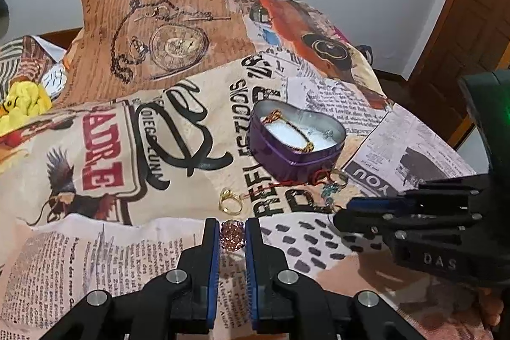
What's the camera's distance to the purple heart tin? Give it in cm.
Roughly 21.4 centimetres.
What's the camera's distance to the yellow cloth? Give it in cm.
Roughly 37.3 centimetres.
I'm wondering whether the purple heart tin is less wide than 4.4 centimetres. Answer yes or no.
No.
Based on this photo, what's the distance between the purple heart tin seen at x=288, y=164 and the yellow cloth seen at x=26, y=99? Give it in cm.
Roughly 48.5 centimetres.
